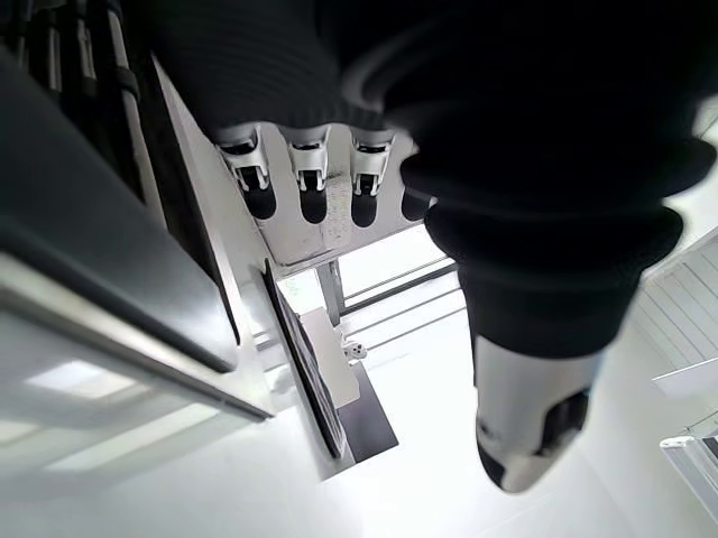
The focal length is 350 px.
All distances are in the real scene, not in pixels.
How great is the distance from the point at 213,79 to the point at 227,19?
2.1 cm

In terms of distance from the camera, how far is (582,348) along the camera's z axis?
0.07 meters

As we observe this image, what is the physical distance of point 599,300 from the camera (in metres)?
0.06

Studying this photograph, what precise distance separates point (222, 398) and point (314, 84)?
0.09m

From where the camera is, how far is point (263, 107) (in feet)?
0.28

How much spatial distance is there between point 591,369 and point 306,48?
0.08 meters

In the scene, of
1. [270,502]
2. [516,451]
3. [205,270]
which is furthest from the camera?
[205,270]

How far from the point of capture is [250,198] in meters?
0.16

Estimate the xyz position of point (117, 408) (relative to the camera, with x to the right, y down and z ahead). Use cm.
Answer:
(-4.3, 2.1, 6.0)

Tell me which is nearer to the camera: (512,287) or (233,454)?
(512,287)

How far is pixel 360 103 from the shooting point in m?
0.07

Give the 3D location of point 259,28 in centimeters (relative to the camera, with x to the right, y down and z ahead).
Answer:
(-1.8, -4.5, 6.1)

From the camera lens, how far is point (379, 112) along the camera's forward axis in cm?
7.3

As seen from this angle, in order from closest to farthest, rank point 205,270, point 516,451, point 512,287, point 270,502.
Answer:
1. point 512,287
2. point 516,451
3. point 270,502
4. point 205,270

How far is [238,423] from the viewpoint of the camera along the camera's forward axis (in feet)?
0.38

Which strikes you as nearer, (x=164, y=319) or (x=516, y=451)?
(x=164, y=319)

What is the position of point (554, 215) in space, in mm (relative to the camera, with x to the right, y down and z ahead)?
(28, -11, 52)

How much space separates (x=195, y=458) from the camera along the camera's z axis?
3.11 inches

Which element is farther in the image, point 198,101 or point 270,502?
point 270,502

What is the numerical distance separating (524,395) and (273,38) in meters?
0.09

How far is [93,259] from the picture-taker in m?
0.04

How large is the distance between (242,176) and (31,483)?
0.440 feet

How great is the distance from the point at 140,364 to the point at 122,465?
16 millimetres
